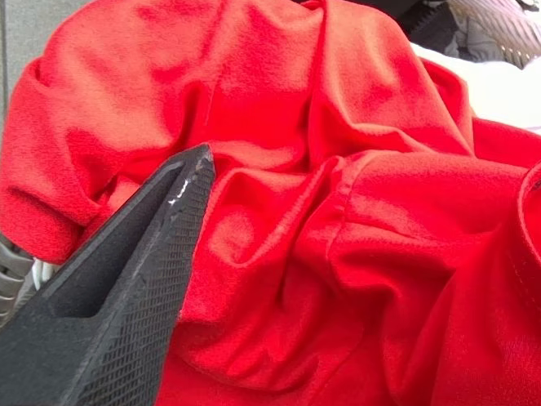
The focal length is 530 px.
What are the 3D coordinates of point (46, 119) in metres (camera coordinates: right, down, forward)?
(-0.069, -0.027, 0.182)

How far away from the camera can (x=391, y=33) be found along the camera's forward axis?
0.237m

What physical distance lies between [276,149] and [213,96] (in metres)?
0.036

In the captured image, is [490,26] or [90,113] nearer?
[90,113]

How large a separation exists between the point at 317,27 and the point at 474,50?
0.717ft

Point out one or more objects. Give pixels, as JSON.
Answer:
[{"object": "bunched red cloth", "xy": [348, 218]}]

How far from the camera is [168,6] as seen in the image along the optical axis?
20.6 cm

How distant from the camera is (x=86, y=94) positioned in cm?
18.9

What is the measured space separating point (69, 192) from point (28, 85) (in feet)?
0.119

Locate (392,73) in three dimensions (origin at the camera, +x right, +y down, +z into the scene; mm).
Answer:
(57, -60, 237)

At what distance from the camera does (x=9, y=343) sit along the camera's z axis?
77 millimetres

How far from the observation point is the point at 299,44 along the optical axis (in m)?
0.218

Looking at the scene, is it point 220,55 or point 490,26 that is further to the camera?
point 490,26

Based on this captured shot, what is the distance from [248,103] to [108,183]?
6.0cm

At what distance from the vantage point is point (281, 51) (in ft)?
0.708

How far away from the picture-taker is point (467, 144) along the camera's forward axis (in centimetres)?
23.5

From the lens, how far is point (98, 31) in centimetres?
19.6
